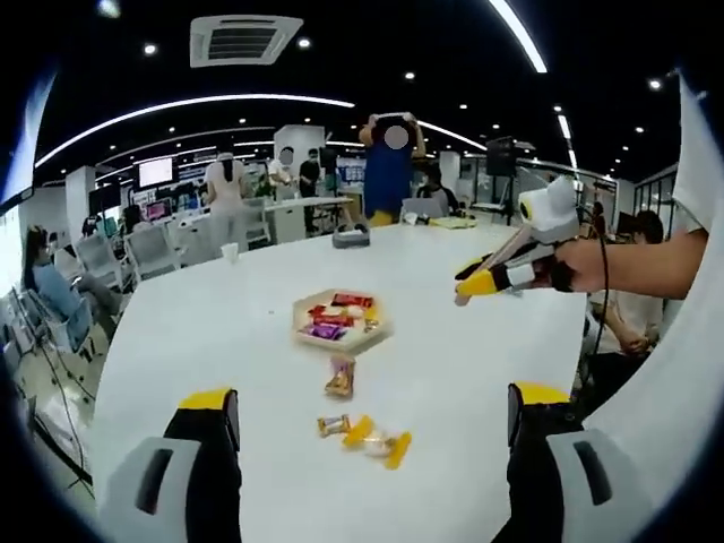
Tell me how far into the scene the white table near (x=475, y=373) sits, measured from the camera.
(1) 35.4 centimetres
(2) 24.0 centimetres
(1) 35.4 centimetres
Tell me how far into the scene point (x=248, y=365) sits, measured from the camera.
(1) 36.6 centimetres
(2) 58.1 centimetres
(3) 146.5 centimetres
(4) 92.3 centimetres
(1) 36.6 centimetres
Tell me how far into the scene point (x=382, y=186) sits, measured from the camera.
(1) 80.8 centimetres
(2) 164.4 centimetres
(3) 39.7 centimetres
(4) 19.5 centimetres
(2) 164.4 centimetres
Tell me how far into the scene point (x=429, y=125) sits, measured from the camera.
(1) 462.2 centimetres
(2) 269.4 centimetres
(1) 462.2 centimetres
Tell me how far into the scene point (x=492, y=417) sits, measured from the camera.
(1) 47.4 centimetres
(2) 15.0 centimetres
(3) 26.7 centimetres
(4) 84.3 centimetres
(3) 26.7 centimetres
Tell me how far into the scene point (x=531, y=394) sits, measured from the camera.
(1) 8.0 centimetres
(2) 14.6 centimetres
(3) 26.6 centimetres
(1) 8.0 centimetres
